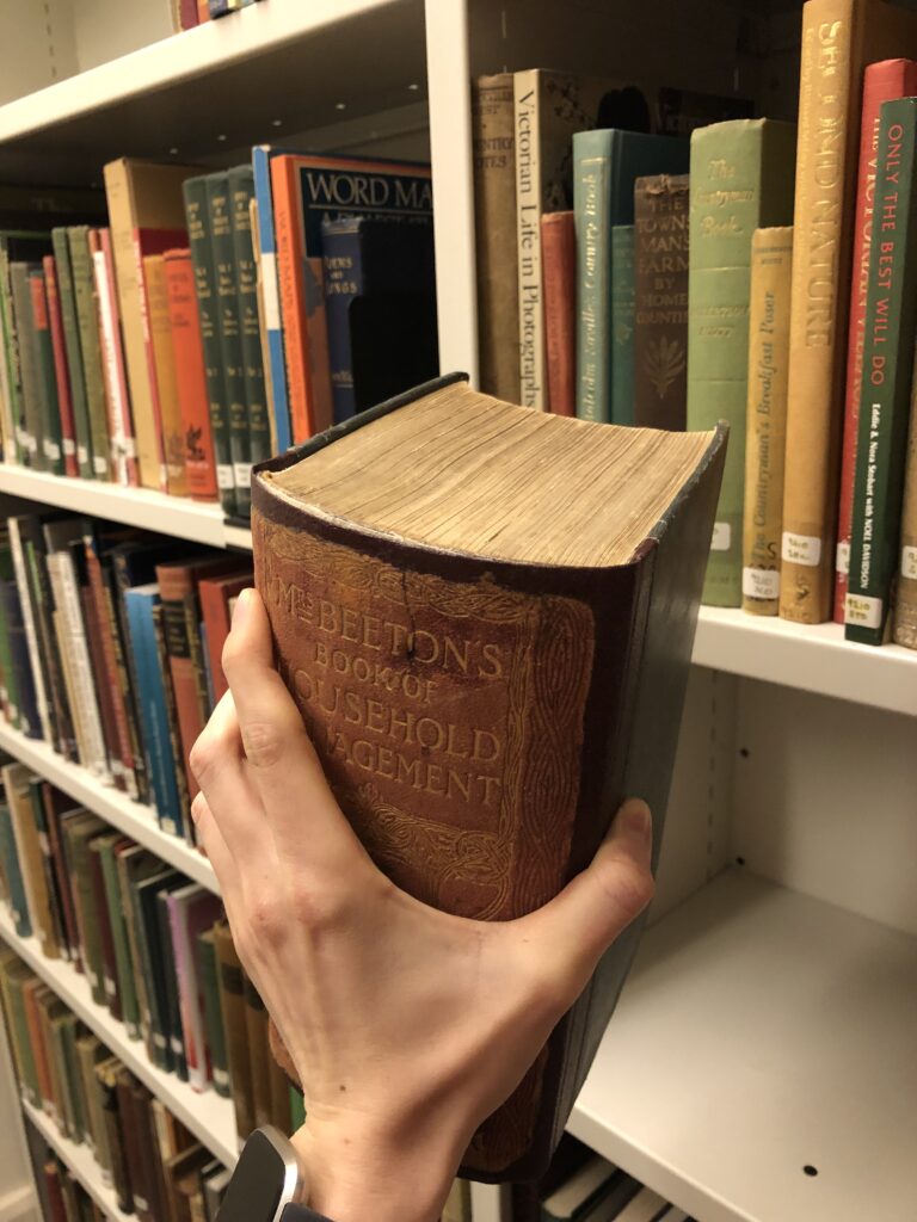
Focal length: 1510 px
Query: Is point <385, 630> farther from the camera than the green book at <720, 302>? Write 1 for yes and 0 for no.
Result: 0
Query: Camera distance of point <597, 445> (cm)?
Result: I'd estimate 61.2 centimeters.
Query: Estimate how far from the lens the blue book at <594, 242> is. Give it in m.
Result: Roughly 0.720 meters.
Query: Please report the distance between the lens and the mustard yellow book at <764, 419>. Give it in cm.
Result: Its depth is about 67.2 centimeters.
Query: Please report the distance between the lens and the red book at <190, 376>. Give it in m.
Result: I'd estimate 0.994 meters.
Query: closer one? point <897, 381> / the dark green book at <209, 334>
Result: Point <897, 381> is nearer.
